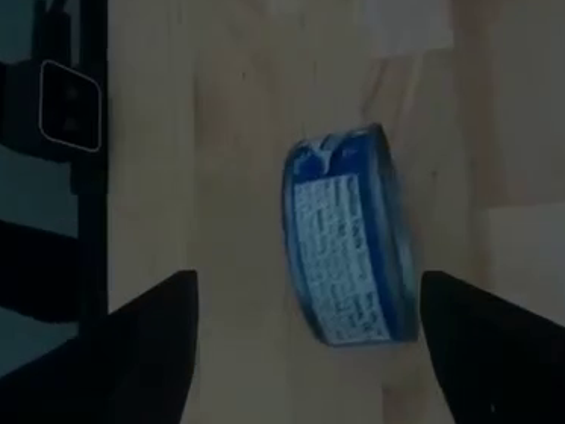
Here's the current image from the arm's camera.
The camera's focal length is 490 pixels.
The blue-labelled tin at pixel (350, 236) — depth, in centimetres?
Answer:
Approx. 14.4 centimetres
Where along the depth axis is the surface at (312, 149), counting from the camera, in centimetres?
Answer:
Approx. 15.3 centimetres
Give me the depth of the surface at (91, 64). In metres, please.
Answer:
Approx. 0.290 metres
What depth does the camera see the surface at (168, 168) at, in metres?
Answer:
Approx. 0.272 metres
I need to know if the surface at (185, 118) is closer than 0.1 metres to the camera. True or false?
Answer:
False
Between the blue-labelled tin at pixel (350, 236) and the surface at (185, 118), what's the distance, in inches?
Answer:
Approx. 6.3 inches
